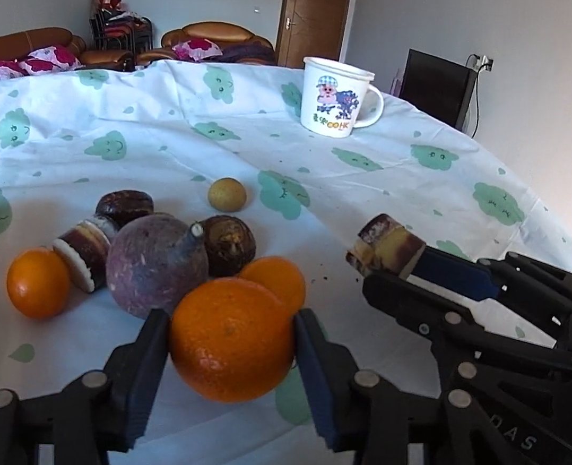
1. Out of the white cartoon mug @ (x=333, y=98) and the purple round fruit @ (x=155, y=270), which is closer in?
The purple round fruit.
2. Please estimate how far the small yellow-green fruit @ (x=227, y=194) lies from the spot at (x=138, y=422). Use centimeters.
17.7cm.
3. Depth ordering question: the spot at (x=156, y=14) in front of the small yellow-green fruit @ (x=227, y=194) relative to the camera? Answer yes or no.
No.
4. Could you estimate how far the spot at (x=138, y=422) is from the camera, in centimeters?
6.7cm.
5. Please tell me the depth of the spot at (x=340, y=456) as seen from the camera. Use centimeters.
11.2cm.
